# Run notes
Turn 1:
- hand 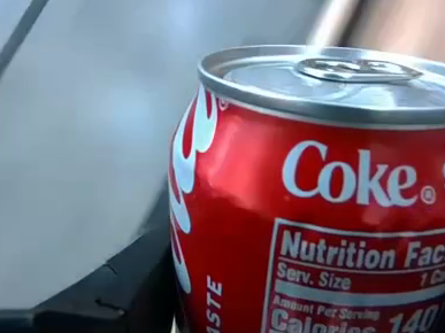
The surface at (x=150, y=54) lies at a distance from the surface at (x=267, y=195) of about 1.36 metres.
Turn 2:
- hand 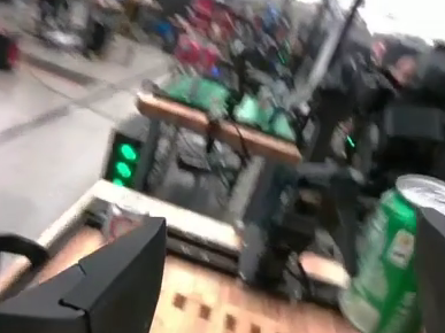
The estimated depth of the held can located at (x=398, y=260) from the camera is 0.24 metres.
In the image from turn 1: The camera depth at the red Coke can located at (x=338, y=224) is 0.06 metres.
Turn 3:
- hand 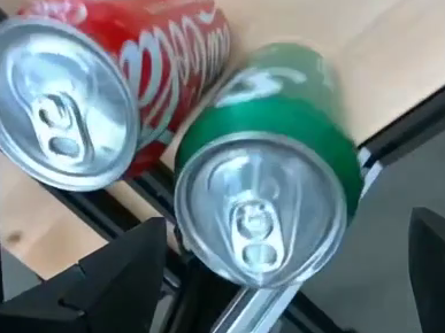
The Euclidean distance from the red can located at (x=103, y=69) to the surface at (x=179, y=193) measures 0.04 metres.
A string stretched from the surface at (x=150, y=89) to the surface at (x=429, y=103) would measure 0.16 metres.
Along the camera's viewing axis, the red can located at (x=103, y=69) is 0.10 metres out.
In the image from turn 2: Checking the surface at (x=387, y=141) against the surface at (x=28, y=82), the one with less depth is the surface at (x=387, y=141).
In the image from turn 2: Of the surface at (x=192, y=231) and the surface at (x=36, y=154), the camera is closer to the surface at (x=192, y=231).
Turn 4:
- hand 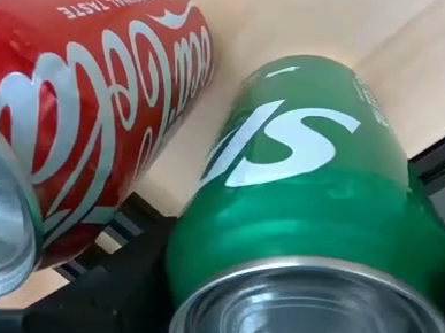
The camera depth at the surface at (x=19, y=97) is 0.06 metres.
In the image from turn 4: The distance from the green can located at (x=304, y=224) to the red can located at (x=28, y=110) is 0.05 metres.
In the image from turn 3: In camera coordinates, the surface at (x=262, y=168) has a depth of 0.11 metres.
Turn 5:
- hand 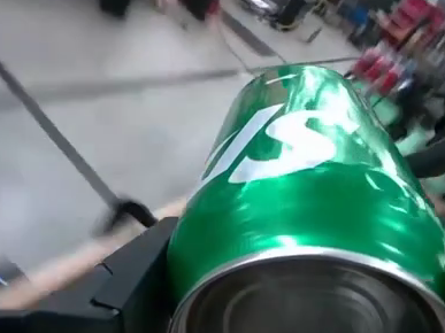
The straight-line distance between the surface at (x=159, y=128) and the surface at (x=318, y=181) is 2.40 metres.
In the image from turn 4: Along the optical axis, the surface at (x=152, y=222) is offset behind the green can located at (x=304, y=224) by 0.14 metres.
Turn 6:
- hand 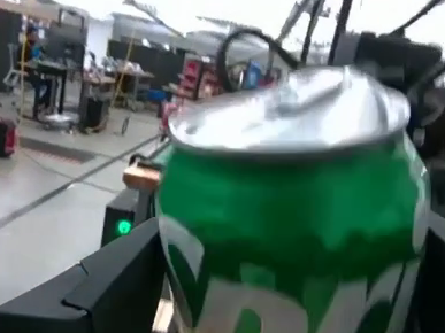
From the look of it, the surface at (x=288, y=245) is 0.07 metres from the camera.
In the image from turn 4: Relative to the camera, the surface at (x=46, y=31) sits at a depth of 0.07 metres.
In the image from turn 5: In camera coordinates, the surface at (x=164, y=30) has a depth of 3.51 metres.
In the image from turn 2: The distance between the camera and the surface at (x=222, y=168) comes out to 2.78 metres.
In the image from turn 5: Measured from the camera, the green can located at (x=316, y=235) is 0.07 metres away.
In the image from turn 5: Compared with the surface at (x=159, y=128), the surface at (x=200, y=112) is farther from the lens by 0.41 metres.
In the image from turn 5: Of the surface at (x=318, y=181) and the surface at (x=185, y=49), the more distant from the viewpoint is the surface at (x=185, y=49).
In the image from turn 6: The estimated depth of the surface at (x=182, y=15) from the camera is 5.13 metres.
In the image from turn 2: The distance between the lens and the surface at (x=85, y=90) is 4.09 metres.
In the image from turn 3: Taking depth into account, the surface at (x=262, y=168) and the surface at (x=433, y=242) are 0.05 metres apart.
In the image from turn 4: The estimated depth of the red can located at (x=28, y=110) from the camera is 0.06 metres.
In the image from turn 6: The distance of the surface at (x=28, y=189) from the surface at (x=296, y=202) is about 3.58 metres.
